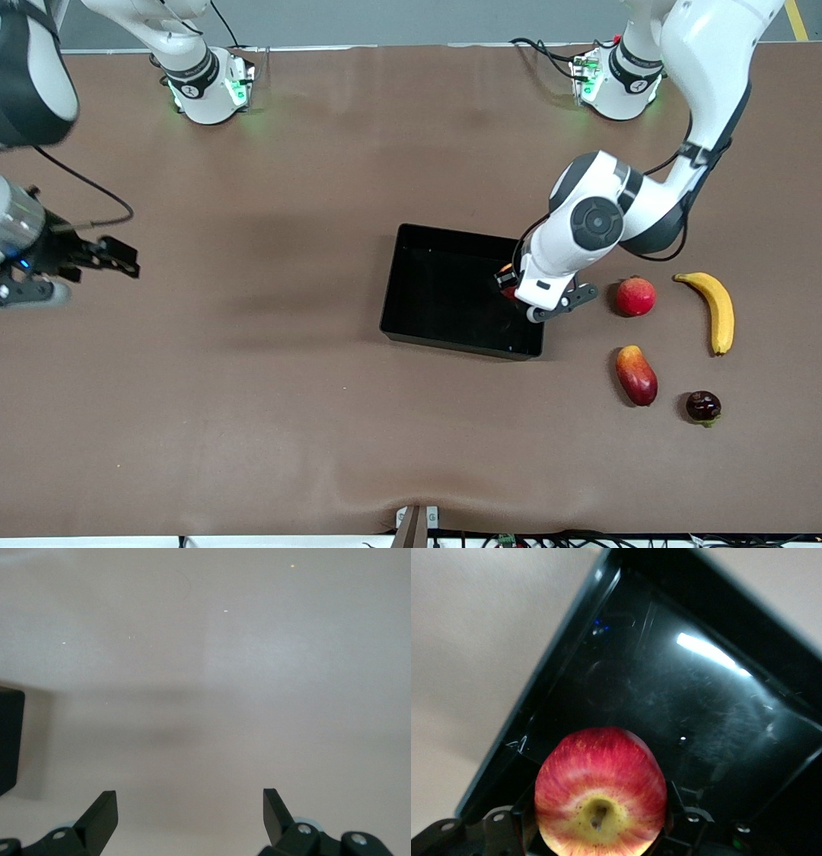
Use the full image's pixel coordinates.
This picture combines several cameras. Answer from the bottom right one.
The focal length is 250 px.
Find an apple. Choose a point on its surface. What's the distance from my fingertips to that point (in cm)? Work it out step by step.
Where the fingertips would meet: at (603, 798), depth ≈ 16.4 cm
Apple: at (600, 795), depth ≈ 11.4 cm
Ahead = object depth − fingertip depth = 11.4 − 16.4 = -5.0 cm
Right of the fingertips ≈ 0.2 cm
Down from the fingertips ≈ -2.1 cm
Total distance = √(ahead² + right² + down²) = √((-5.0)² + 0.2² + (-2.1)²) = 5.4 cm
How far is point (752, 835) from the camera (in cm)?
9.7
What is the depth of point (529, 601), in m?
0.228
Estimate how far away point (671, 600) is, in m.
0.228
